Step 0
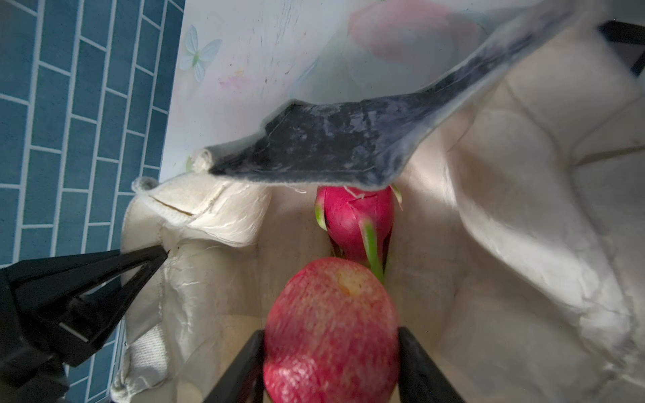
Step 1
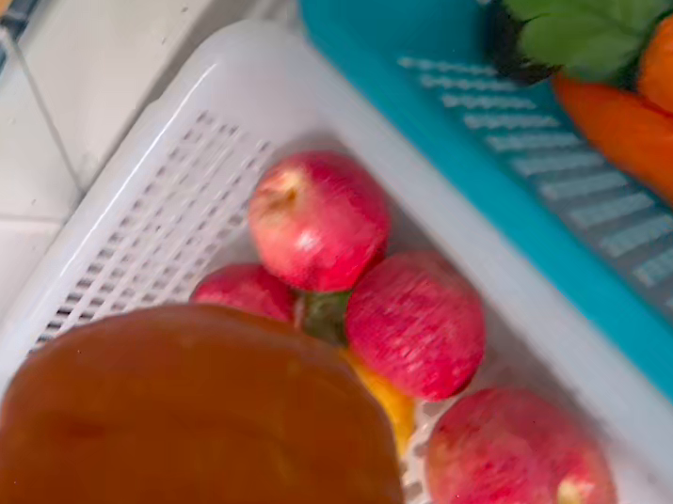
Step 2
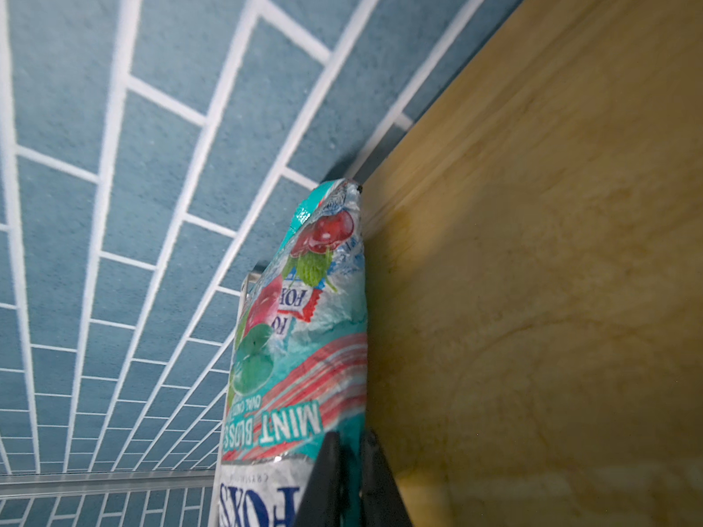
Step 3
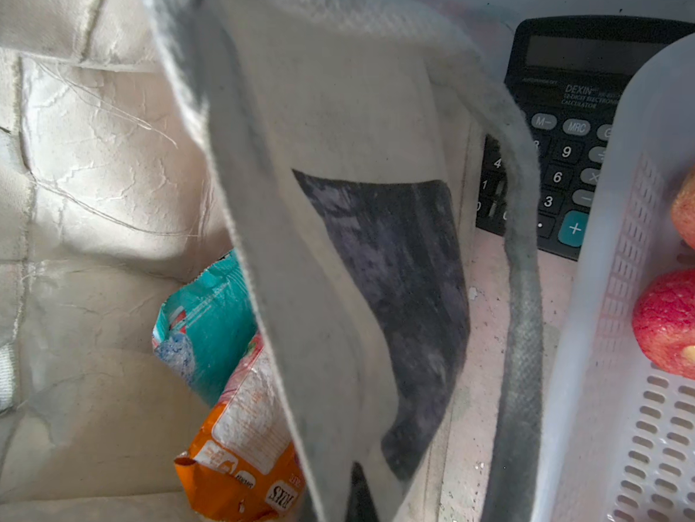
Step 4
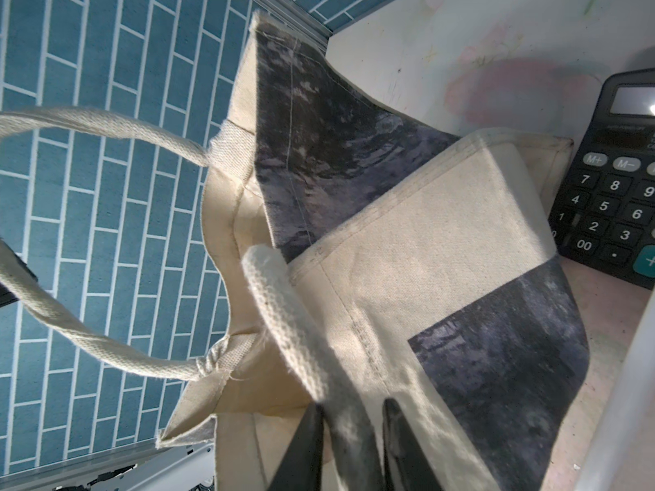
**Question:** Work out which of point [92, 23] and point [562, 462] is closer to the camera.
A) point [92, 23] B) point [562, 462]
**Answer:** B)

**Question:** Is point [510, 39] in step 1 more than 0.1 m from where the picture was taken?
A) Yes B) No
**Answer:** A)

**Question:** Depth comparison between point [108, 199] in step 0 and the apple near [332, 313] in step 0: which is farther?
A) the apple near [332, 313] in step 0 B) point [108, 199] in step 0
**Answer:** B)

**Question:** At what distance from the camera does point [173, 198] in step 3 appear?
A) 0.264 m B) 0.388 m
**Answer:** A)

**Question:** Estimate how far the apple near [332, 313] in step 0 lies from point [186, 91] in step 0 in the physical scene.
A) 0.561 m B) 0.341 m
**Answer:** A)

